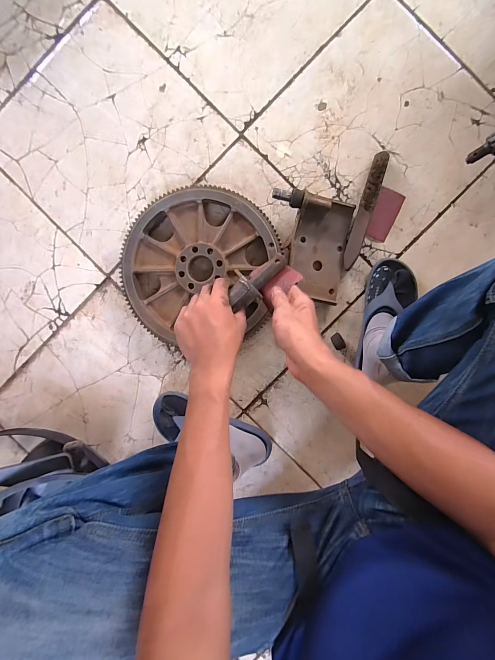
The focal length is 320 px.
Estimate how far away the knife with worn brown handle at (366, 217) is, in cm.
63.1
